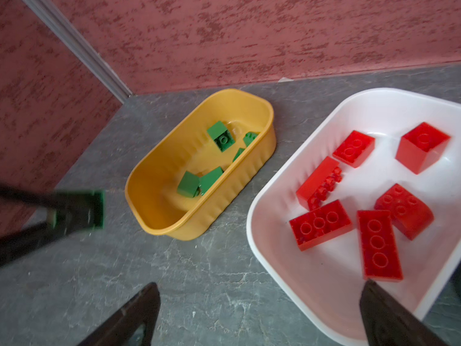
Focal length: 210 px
If someone blew on the yellow tub at (161, 169) from the side facing the middle of the photo, which way would it drift in the image, right or left? Return JSON. Answer: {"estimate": "left"}
For the part of the yellow tub at (161, 169) to be kept by the crop, which half of the frame should be trimmed off, left or right? Return JSON. Answer: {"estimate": "right"}
